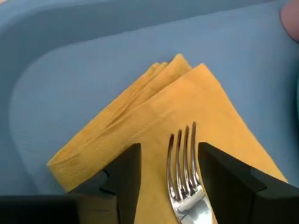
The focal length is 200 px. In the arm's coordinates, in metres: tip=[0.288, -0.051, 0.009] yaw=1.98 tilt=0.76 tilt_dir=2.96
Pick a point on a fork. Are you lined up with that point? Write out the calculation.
Fork: at (190, 204)
Going straight down, the gripper lands at: (160, 150)
Gap right in the picture ≈ 0.019 m
Gap up in the picture ≈ -0.030 m
Picture right, in the arm's axes = (cos(yaw), sin(yaw)) = (cos(1.98), sin(1.98)) = (-0.398, 0.917)
Picture up, in the arm's axes = (-sin(yaw), cos(yaw)) = (-0.917, -0.398)
Move = gap right × picture right + gap up × picture up = 0.019 × (-0.398, 0.917) + (-0.030) × (-0.917, -0.398) = (0.020, 0.029) m
Target = tip + move = (0.288, -0.051) + (0.020, 0.029) = (0.308, -0.022) m
Distance to move = √(0.020² + 0.029²) = 0.035 m
Lined up (within 0.02 m)? 0.035 ≥ 0.02, so no
